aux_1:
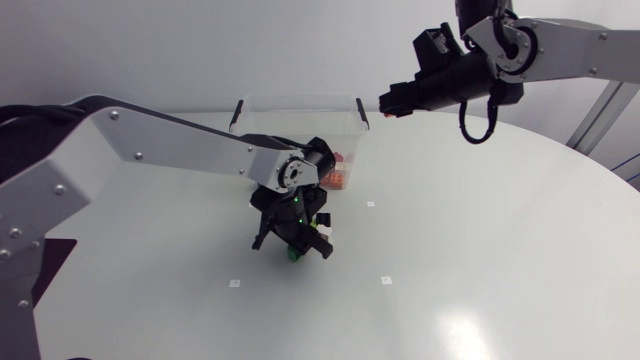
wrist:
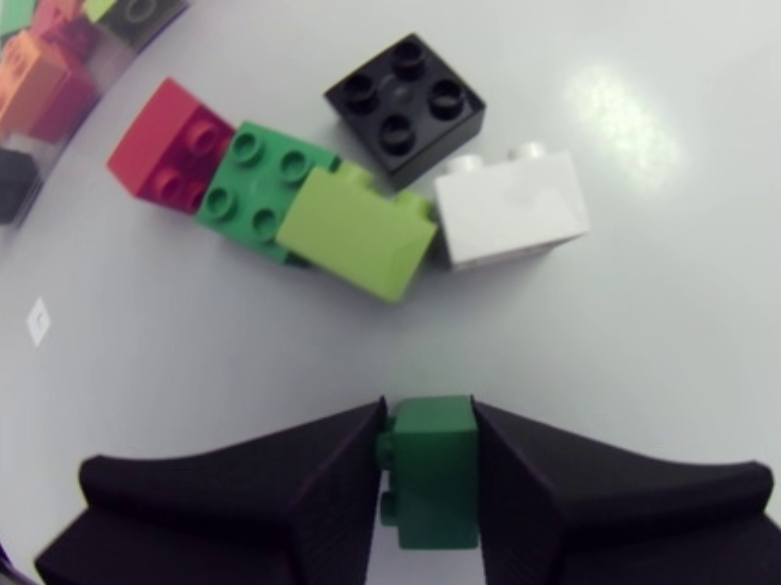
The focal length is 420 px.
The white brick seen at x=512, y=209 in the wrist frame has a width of two centimetres.
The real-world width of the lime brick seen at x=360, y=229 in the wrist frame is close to two centimetres.
